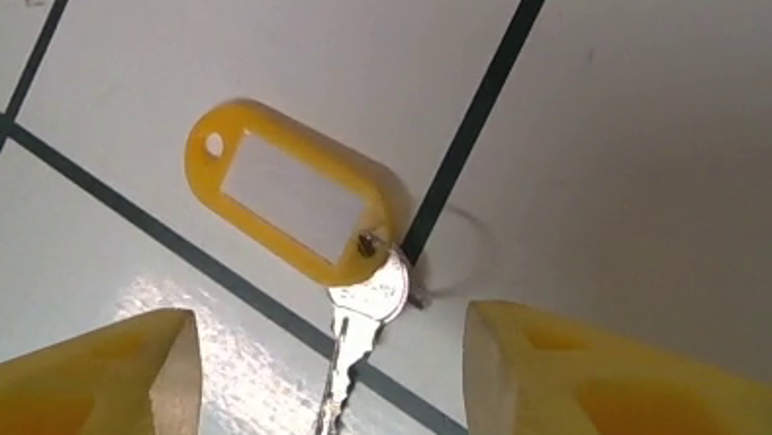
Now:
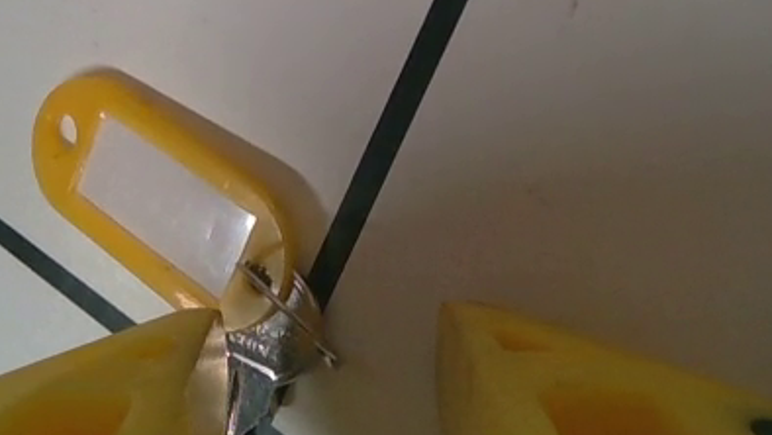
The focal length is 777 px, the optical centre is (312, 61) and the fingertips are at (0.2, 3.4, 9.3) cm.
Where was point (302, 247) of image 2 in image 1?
[397, 224]
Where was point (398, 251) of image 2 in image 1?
[474, 225]
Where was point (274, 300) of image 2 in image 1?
[377, 263]
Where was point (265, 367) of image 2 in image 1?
[366, 315]
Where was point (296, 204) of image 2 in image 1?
[393, 193]
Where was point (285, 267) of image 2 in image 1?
[385, 238]
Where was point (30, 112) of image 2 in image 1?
[183, 132]
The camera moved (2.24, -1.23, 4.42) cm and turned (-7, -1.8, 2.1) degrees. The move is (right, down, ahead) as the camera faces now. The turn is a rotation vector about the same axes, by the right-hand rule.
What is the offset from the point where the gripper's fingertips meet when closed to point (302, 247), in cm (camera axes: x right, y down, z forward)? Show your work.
Match in image 1: (397, 224)
Lens distortion: small
With the camera's turn undone = (397, 224) rotated by (7, 1.8, -2.1) degrees = (424, 124)
Shift in y = 124 - 247 = -123 px
Pixels from centre = 124 - 61 = 63 px
Depth = (focal length * move down - pixels from centre * move ahead) / shift = (777 * (-1.23) - 63 * 4.42) / (-123) = (-955.71 - 278.46) / (-123) = -1234.17 / (-123) = 10.0 cm
Right of the camera = (x - centre x) * depth / focal length = (302 - 312) * 10.0 / 777 = -0.1 cm
Down from the camera = (y - centre y) * depth / focal length = (247 - 61) * 10.0 / 777 = 2.4 cm
From the fingertips = (right, down, depth) - fingertips = (-0.1, 2.4, 10.0) - (0.2, 3.4, 9.3) = (-0.3, -1.0, 0.7) cm
If I closed now, would that point be between the fingertips? maybe
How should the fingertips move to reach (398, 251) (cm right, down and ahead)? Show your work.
Match in image 1: (474, 225)
Lens distortion: small
With the camera's turn undone = (474, 225) rotated by (7, 1.8, -2.1) degrees = (501, 122)
Shift in y = 122 - 251 = -129 px
Pixels from centre = 122 - 61 = 61 px
Depth = (focal length * move down - pixels from centre * move ahead) / shift = (777 * (-1.23) - 61 * 4.42) / (-129) = (-955.71 - 269.62) / (-129) = -1225.33 / (-129) = 9.5 cm
Right of the camera = (x - centre x) * depth / focal length = (398 - 312) * 9.5 / 777 = 1.1 cm
Down from the camera = (y - centre y) * depth / focal length = (251 - 61) * 9.5 / 777 = 2.3 cm
From the fingertips = (right, down, depth) - fingertips = (1.1, 2.3, 9.5) - (0.2, 3.4, 9.3) = (0.9, -1.1, 0.2) cm
If I closed now, would that point be between the fingertips? maybe
